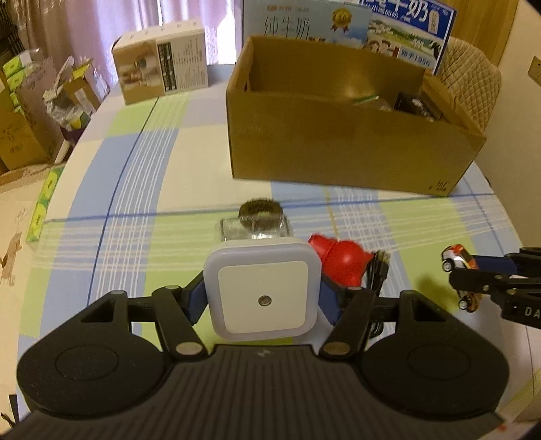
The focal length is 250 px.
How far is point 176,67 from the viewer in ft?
1.32

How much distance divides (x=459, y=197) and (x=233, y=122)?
0.37 meters

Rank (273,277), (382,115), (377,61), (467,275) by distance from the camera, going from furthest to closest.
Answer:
(377,61) > (382,115) > (467,275) > (273,277)

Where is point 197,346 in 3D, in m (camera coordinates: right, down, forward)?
(-0.018, 0.036, 0.062)

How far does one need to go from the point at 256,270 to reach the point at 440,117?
0.40 meters

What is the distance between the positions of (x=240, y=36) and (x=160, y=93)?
0.19 meters

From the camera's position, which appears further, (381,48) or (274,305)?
(381,48)

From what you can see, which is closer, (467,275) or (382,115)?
(467,275)

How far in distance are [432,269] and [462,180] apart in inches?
8.61

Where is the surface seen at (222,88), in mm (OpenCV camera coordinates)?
(-84, -255, 462)

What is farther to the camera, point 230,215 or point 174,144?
point 174,144

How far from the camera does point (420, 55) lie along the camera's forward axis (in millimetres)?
414

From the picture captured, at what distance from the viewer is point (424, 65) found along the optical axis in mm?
428

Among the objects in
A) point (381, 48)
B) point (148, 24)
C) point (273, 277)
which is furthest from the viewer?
point (148, 24)

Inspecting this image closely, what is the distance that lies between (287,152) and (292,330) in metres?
0.20

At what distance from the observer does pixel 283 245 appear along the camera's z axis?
0.401 feet

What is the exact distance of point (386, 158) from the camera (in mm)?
272

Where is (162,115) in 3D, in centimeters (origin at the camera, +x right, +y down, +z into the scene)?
(-18.2, -17.8, 40.5)

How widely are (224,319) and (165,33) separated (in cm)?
47.8

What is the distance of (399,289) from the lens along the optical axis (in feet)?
0.79

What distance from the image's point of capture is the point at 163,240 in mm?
268

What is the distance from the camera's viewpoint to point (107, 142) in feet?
1.19

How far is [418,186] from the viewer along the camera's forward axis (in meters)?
0.31
